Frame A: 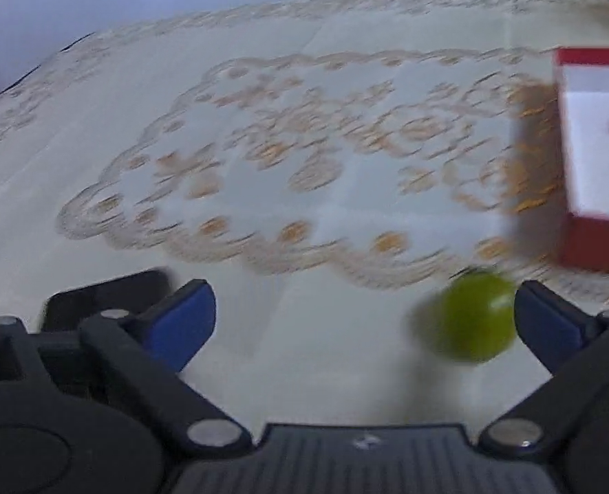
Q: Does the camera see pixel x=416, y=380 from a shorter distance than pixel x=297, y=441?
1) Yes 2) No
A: 2) No
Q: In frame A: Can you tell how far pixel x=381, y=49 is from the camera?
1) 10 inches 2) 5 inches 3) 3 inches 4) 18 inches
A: 4) 18 inches
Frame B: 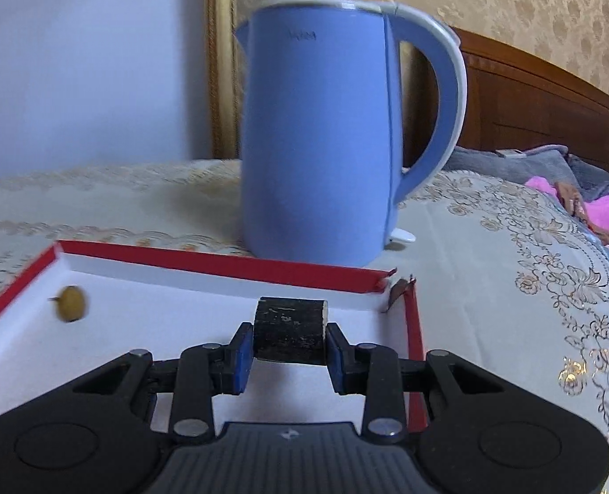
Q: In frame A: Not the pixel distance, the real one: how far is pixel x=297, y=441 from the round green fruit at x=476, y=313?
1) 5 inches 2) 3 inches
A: 1) 5 inches
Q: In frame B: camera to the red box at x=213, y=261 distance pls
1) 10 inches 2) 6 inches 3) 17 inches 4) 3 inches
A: 1) 10 inches
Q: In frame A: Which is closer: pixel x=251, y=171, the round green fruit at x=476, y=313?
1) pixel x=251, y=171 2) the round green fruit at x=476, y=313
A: 2) the round green fruit at x=476, y=313
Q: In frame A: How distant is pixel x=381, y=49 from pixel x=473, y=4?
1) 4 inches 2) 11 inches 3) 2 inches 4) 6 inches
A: 4) 6 inches
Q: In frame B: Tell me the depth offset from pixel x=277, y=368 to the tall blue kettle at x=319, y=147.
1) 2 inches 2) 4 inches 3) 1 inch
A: 1) 2 inches
